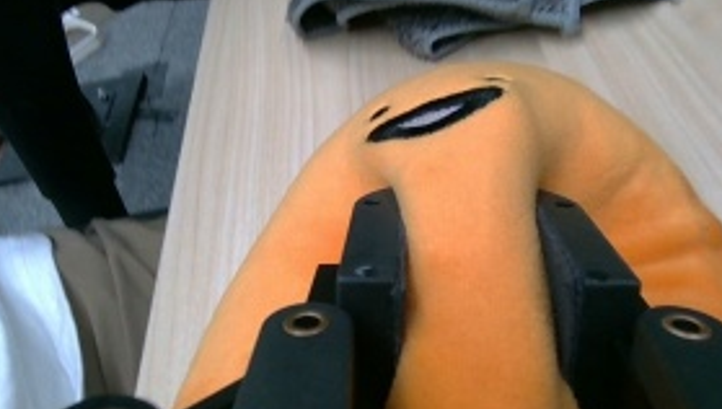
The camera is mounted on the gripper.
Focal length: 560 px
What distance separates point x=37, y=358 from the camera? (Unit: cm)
28.5 cm
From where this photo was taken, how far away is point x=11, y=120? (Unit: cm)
43.8 cm
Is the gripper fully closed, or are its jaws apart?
The gripper's jaws are apart, with part of a soft orange object between them.
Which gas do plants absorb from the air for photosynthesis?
Plants absorb carbon dioxide for photosynthesis.
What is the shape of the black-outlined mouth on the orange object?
A slender, pointed oval
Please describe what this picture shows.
A black gripper holds a soft orange plush with a black embroidered mouth above a pale wood-grain table, with a grey cloth at the top and part of a person at the left.
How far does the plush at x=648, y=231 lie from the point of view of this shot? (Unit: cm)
11.9 cm
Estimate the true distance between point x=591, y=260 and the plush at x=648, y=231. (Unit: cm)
5.2 cm
